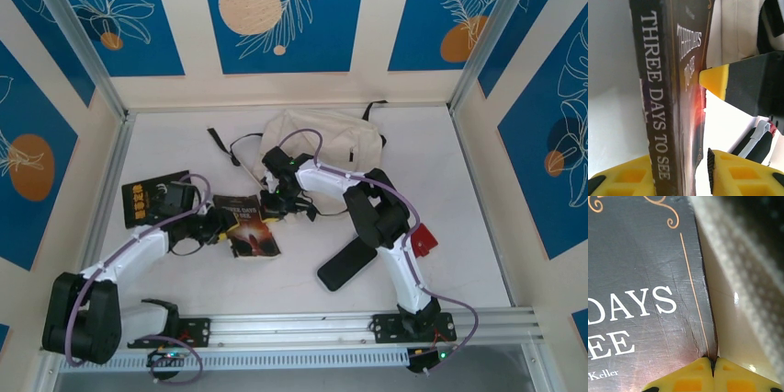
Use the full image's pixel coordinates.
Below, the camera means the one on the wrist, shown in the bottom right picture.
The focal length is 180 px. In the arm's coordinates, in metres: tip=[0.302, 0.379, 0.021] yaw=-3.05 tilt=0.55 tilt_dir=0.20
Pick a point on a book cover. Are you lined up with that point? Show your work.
Book cover: pixel (636, 286)
Spot straight below the gripper: (727, 350)
Error right in the picture ~ -0.035 m
Error up in the picture ~ 0.043 m
Picture right, in the arm's axes = (cos(yaw), sin(yaw)) = (cos(-3.05), sin(-3.05)) = (-0.996, -0.091)
Picture up, in the arm's axes = (-sin(yaw), cos(yaw)) = (0.091, -0.996)
Move = error right * picture right + error up * picture up = -0.035 * (-0.996, -0.091) + 0.043 * (0.091, -0.996) = (0.039, -0.040) m
Target = tip + move = (0.302, 0.379) + (0.039, -0.040) = (0.341, 0.339) m
Distance to move = sqrt(0.039**2 + (-0.040)**2) = 0.056 m
Lined up (within 0.02 m)? 0.056 >= 0.02, so no
